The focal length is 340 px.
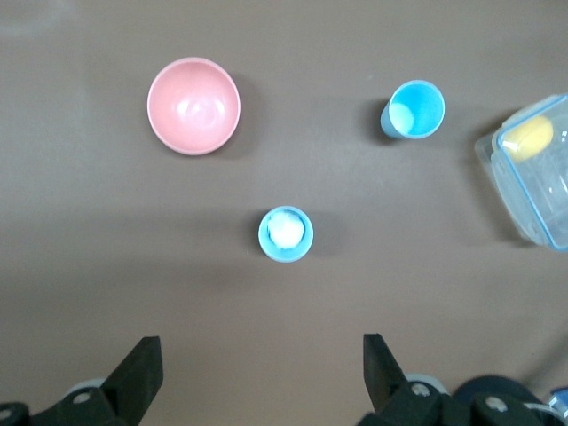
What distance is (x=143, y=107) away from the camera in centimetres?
53.9

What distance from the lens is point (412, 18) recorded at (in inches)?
20.76

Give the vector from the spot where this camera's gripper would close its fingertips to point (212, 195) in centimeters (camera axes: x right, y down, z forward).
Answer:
(-10.7, -9.0, 38.8)

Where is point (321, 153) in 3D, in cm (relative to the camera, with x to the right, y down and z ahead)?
(5.6, -9.7, 54.6)

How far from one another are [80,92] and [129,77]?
8.2cm

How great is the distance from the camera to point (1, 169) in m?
0.547

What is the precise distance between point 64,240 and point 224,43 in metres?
0.407

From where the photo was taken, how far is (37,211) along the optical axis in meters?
0.553

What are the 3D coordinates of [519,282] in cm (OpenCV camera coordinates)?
(38.6, 11.3, 56.2)

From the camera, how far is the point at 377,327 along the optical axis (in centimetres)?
57.0

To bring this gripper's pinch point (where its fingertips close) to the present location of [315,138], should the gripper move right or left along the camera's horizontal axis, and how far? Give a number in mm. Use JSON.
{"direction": "right", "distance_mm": 57}

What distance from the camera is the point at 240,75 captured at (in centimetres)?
53.5

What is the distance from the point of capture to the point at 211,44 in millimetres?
531

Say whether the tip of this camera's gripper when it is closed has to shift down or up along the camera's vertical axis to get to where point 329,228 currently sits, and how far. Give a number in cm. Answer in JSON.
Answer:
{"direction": "up", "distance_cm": 3.7}

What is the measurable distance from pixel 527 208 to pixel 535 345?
0.260 metres

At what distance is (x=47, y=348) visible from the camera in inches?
22.55

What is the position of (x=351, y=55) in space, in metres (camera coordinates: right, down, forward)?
(0.102, -0.248, 0.532)

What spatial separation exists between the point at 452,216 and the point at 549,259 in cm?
17.9

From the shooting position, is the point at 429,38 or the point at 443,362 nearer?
the point at 429,38

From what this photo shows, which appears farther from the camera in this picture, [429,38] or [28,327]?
[28,327]

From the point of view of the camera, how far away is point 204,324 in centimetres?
56.9

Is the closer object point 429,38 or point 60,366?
point 429,38

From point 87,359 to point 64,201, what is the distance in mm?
268

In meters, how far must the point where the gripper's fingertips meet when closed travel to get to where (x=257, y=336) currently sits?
0.434

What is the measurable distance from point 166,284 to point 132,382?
0.468 m
